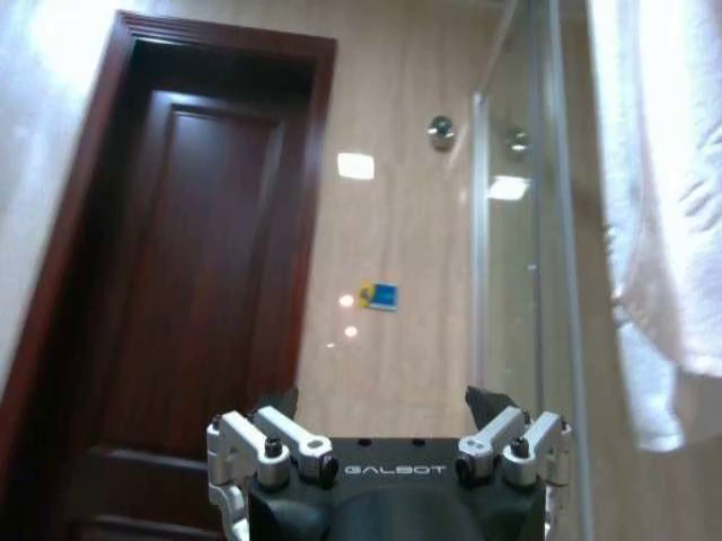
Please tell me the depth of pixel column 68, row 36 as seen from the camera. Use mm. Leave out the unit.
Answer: 1319
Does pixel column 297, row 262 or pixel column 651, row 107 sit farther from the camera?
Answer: pixel column 297, row 262
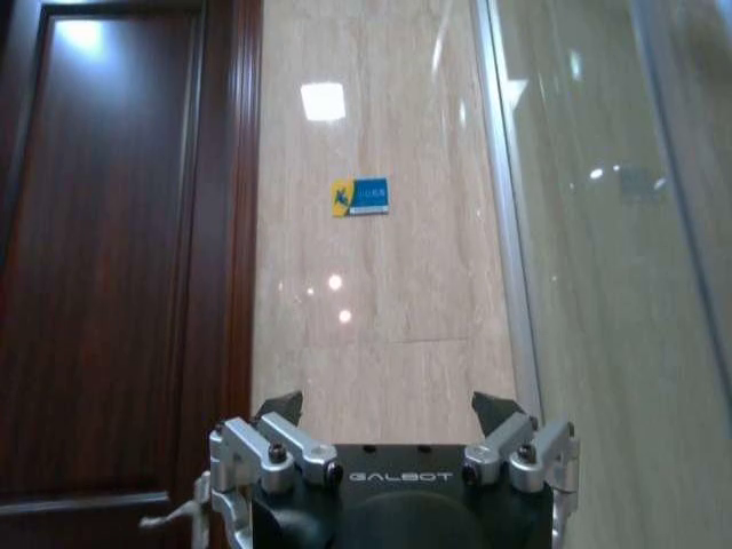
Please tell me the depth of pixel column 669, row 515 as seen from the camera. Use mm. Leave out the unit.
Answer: 425
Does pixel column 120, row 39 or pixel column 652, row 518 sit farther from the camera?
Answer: pixel column 120, row 39
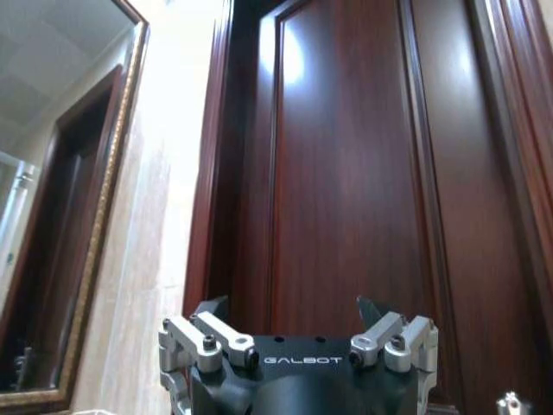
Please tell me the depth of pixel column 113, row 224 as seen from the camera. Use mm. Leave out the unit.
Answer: 1002
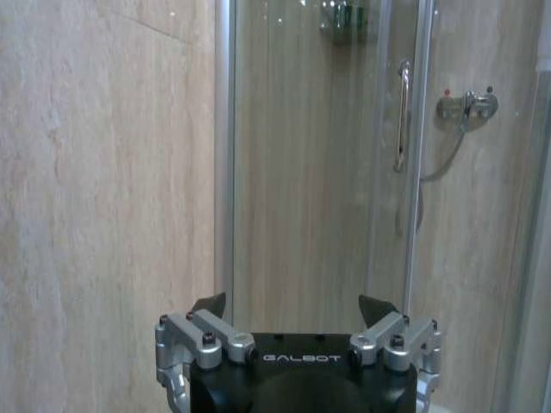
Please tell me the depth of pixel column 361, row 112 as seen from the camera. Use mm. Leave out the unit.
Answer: 557
